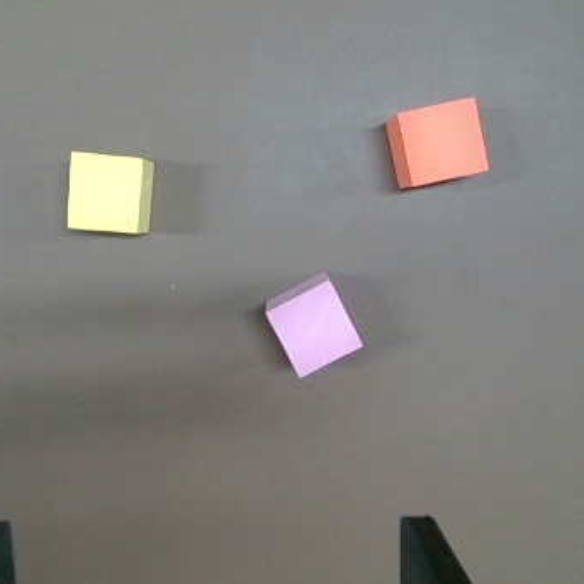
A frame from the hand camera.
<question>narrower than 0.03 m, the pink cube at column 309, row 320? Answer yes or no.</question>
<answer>No.</answer>
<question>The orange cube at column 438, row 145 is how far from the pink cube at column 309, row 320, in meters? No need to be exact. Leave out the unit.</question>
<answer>0.17</answer>
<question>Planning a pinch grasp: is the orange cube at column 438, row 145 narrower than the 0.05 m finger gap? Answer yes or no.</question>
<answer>No.</answer>
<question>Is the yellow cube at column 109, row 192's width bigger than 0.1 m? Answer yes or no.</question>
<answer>No.</answer>
